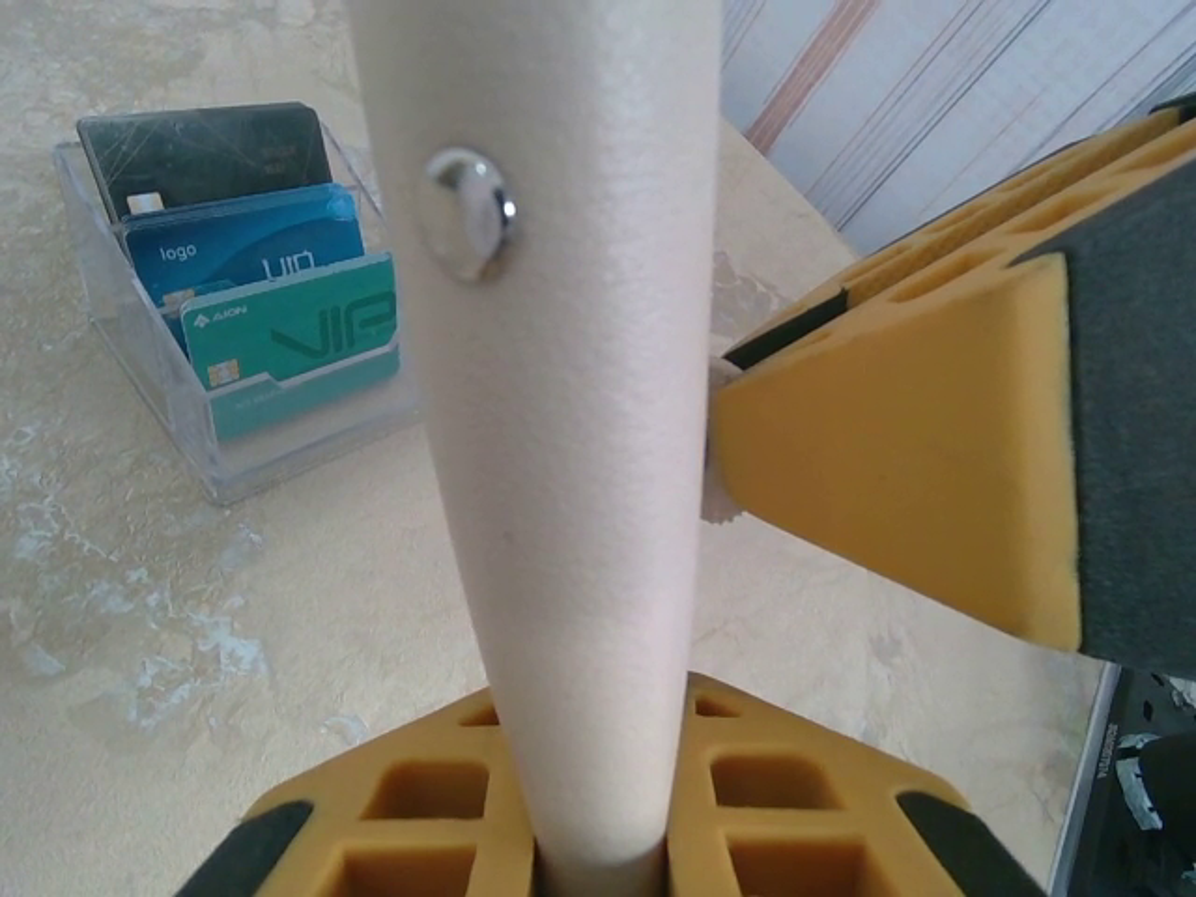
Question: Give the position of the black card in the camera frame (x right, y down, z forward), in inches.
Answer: -6.0, -4.0, 10.1

